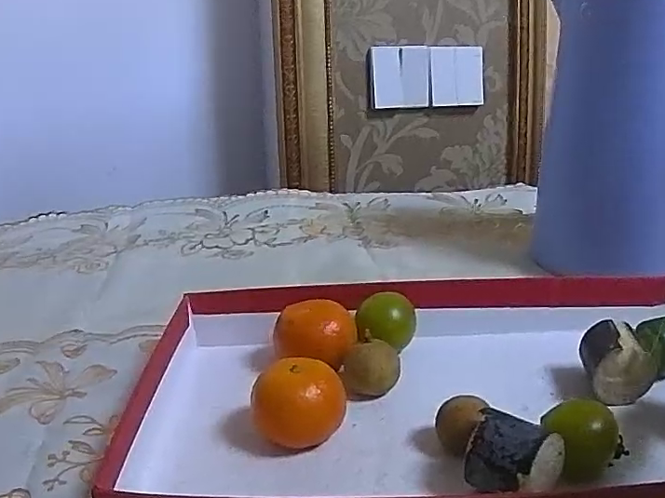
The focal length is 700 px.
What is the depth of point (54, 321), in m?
0.448
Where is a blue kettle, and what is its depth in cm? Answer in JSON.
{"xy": [635, 195], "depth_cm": 44.9}
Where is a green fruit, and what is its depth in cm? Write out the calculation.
Location: (387, 316)
Edges: (358, 309), (415, 327)
Size in pixels = sqrt((415 - 358)^2 + (327 - 309)^2) = 60 px
Real size ≈ 3.4 cm
Depth = focal length * real size / size in pixels = 700 * 3.4 / 60 = 39.7 cm
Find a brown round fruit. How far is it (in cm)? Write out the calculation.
Location: (372, 367)
Edges: (370, 341), (370, 397)
Size in pixels = 397 - 341 = 56 px
Real size ≈ 2.8 cm
Depth = focal length * real size / size in pixels = 700 * 2.8 / 56 = 35.0 cm
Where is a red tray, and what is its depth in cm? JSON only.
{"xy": [185, 464], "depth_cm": 30.9}
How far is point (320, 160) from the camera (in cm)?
92.9
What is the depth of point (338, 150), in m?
0.946
